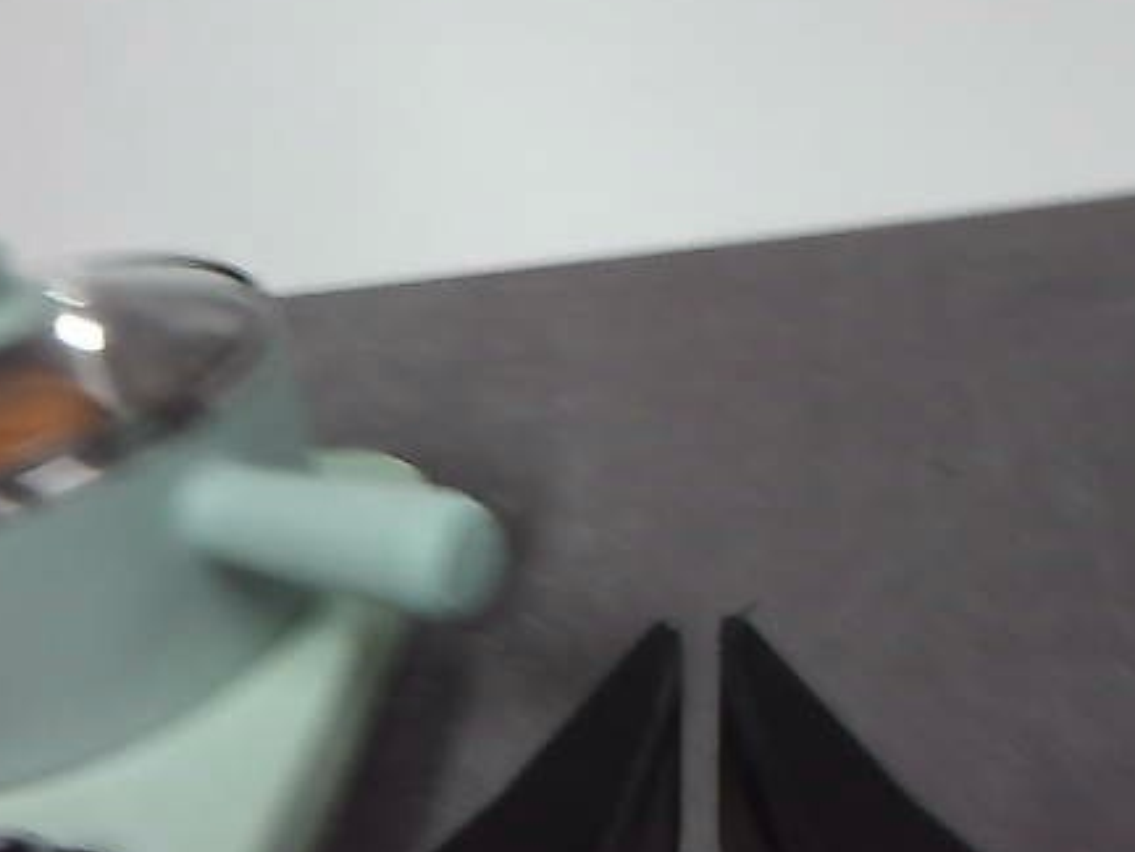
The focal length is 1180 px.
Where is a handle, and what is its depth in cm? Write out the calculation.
Pixel: (334, 529)
Opposite edges: (185, 486), (503, 570)
Size in pixels = sqrt((503 - 185)^2 + (570 - 486)^2) = 329 px
True size ≈ 9.0 cm
Depth = focal length * true size / size in pixels = 1180 * 9.0 / 329 = 32.3 cm
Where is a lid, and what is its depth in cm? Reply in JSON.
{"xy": [30, 364], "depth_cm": 33.3}
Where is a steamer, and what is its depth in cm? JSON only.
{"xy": [17, 603], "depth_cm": 29.4}
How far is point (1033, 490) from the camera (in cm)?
46.9
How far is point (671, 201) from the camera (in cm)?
74.0
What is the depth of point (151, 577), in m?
0.31
